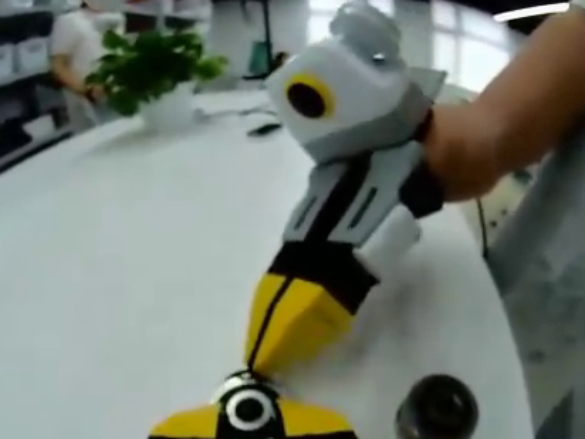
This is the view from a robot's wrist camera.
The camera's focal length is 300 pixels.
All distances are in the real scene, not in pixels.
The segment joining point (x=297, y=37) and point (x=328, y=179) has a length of 4.83 m.
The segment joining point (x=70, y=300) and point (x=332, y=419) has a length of 0.22 m.
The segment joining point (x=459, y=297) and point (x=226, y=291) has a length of 0.18 m.
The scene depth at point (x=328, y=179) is 0.18 m.
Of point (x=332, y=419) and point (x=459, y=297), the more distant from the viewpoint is point (x=459, y=297).
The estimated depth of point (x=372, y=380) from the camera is 0.14 m.
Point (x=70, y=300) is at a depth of 0.19 m.
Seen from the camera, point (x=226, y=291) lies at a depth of 0.20 m.
